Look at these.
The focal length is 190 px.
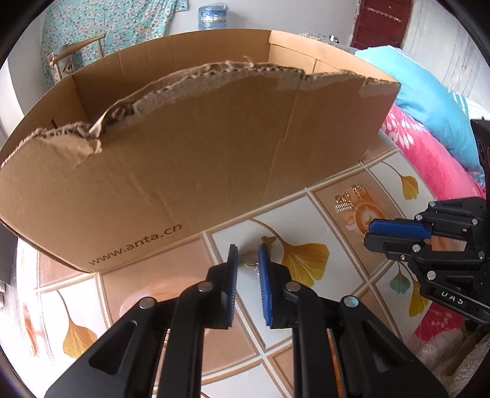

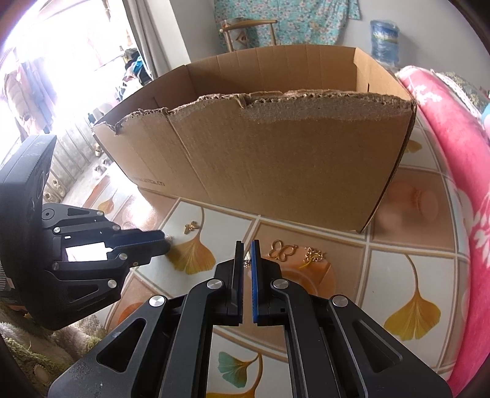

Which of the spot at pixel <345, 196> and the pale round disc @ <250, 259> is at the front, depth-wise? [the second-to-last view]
the pale round disc @ <250, 259>
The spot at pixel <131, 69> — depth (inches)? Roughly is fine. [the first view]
6 in
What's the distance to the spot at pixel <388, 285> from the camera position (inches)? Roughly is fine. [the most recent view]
4 in
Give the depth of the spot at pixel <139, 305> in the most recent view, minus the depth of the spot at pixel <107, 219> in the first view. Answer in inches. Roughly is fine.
2 in
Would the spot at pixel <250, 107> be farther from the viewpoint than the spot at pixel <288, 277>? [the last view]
no
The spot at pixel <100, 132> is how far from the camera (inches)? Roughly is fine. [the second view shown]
6 in
